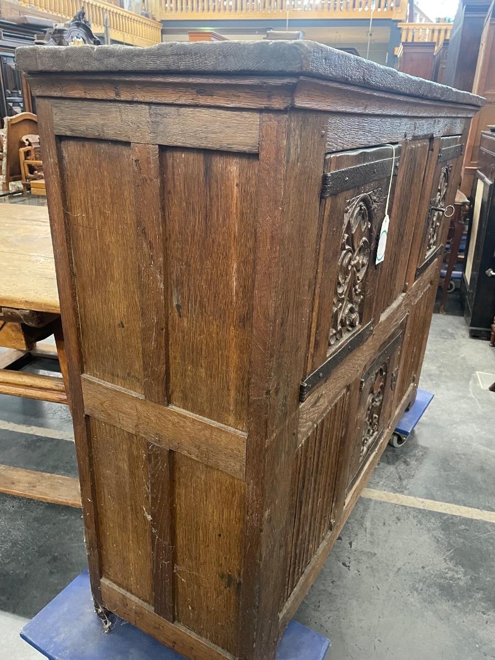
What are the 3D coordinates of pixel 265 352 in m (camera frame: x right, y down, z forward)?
(0.04, 0.05, 1.02)

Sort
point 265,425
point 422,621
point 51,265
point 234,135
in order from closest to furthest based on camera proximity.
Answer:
1. point 234,135
2. point 265,425
3. point 422,621
4. point 51,265

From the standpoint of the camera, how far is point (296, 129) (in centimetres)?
88

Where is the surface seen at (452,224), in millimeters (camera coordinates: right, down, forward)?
(2005, -1031, 4941)

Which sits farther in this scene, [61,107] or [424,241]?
[424,241]

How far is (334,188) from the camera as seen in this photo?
3.61ft

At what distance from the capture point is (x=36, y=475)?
2.48 metres

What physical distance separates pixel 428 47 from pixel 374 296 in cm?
1034

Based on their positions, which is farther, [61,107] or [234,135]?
[61,107]

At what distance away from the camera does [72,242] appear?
125 cm

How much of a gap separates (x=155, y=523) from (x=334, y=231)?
922mm

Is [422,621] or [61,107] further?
[422,621]

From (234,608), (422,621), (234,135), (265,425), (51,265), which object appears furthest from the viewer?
(51,265)

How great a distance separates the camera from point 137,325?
1232mm

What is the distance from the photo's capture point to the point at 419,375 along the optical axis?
10.2ft

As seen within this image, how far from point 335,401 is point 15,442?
227cm

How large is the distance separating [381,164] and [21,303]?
1380 millimetres

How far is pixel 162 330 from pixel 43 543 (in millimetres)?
1635

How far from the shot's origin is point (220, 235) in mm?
1014

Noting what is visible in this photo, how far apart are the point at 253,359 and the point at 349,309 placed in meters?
0.57

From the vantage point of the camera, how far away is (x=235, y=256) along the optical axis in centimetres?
101

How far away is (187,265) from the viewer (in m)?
1.09

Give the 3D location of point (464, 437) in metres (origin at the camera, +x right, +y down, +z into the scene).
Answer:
(1.34, 0.66, 3.12)
